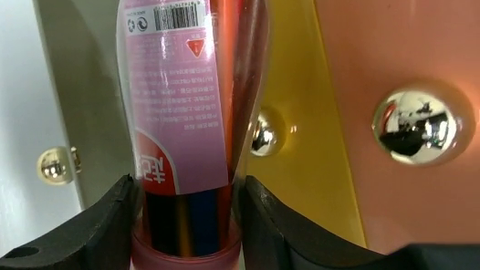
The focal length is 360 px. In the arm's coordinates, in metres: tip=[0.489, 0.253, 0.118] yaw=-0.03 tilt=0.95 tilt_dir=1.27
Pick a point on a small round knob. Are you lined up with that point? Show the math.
Small round knob: at (423, 126)
Spot straight below the gripper: (187, 187)
Gap right in the image: about 0.031 m
Gap up in the image: about 0.020 m
Image right, in the arm's axes = (cos(yaw), sin(yaw)) = (cos(-0.03), sin(-0.03)) = (1.000, -0.030)
Image up, in the arm's axes = (-sin(yaw), cos(yaw)) = (0.030, 1.000)
Move = gap right * image right + gap up * image up = 0.031 * (1.000, -0.030) + 0.020 * (0.030, 1.000) = (0.032, 0.019) m
New position = tip + move = (0.489, 0.253) + (0.032, 0.019) = (0.521, 0.272) m
Distance to move = sqrt(0.032^2 + 0.019^2) = 0.037 m
Lined up (within 0.02 m)? 0.037 >= 0.02, so no
